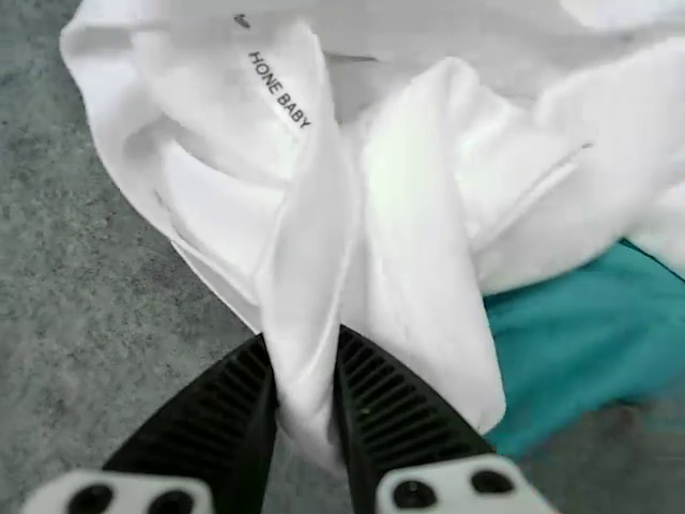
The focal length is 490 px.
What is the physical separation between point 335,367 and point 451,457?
0.127 ft

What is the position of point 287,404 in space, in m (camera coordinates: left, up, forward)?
(0.010, -0.035, 0.112)

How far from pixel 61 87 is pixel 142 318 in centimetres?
10.3

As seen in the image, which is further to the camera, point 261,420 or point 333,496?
point 333,496

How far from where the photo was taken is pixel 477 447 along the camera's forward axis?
0.09 m

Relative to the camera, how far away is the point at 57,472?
0.20m

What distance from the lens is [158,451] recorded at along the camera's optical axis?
0.275 ft

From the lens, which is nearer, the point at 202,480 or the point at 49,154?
the point at 202,480

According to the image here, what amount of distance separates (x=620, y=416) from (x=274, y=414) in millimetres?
130

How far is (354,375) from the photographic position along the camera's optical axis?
108mm

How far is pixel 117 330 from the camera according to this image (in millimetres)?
197

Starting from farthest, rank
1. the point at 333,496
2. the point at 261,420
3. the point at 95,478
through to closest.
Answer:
the point at 333,496
the point at 261,420
the point at 95,478

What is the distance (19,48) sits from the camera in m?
0.21

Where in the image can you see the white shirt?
[428,193]

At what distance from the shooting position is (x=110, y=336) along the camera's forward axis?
7.78 inches

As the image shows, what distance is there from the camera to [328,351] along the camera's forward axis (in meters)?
0.12

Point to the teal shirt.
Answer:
(578, 332)

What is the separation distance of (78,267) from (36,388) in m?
0.05

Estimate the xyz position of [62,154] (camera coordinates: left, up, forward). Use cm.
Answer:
(11.1, 4.0, 20.3)
